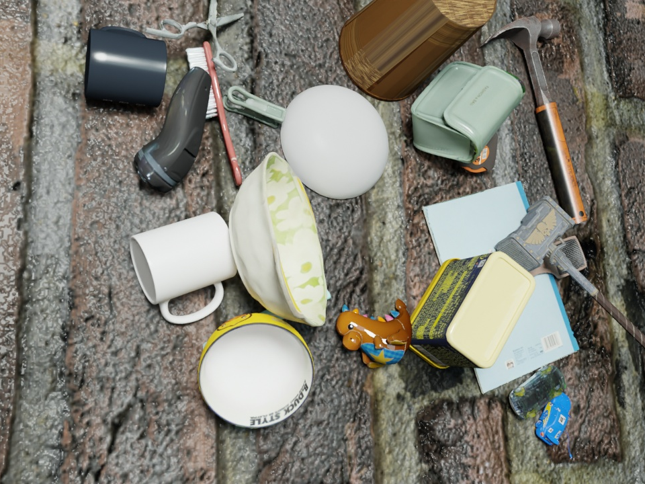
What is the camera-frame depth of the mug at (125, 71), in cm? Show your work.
Edge pixels: (85, 66), (166, 66)
Real size parallel to the image plane ≈ 8.8 cm
Size in pixels = 166 - 85 = 81 px
Focal length ≈ 620 px
Distance = focal length · real size / size in pixels = 620 · 8.8 / 81 = 67.4 cm
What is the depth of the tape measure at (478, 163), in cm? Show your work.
Edge pixels: (458, 165), (498, 135)
Real size parallel to the image plane ≈ 6.8 cm
Size in pixels = √((498 - 458)² + (165 - 135)²) = 50 px
Distance = focal length · real size / size in pixels = 620 · 6.8 / 50 = 84.3 cm
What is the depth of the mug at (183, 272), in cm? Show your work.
Edge pixels: (140, 285), (233, 257)
Real size parallel to the image plane ≈ 10.3 cm
Size in pixels = √((233 - 140)² + (285 - 257)²) = 97 px
Distance = focal length · real size / size in pixels = 620 · 10.3 / 97 = 65.8 cm
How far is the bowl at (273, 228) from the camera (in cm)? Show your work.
Edge pixels: (273, 151), (310, 325)
Real size parallel to the image plane ≈ 18.9 cm
Size in pixels = √((310 - 273)² + (325 - 151)²) = 178 px
Distance = focal length · real size / size in pixels = 620 · 18.9 / 178 = 65.8 cm
